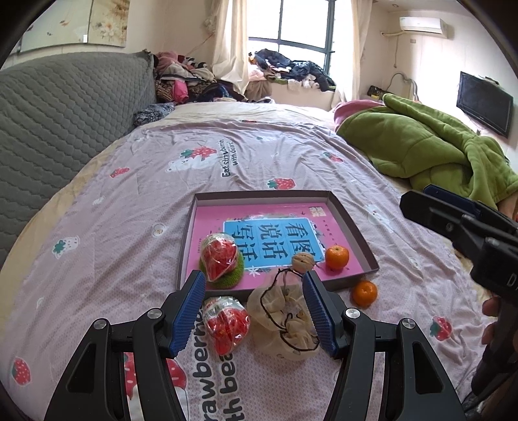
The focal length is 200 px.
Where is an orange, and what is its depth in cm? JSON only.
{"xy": [336, 256], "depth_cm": 28.3}
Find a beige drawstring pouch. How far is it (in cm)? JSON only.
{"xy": [285, 320], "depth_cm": 20.0}
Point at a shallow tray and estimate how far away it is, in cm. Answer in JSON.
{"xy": [352, 226], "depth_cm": 34.8}
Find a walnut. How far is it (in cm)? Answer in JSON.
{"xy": [302, 261], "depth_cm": 28.1}
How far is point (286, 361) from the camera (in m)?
0.190
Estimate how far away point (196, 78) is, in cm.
149.0
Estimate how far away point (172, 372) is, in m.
0.167
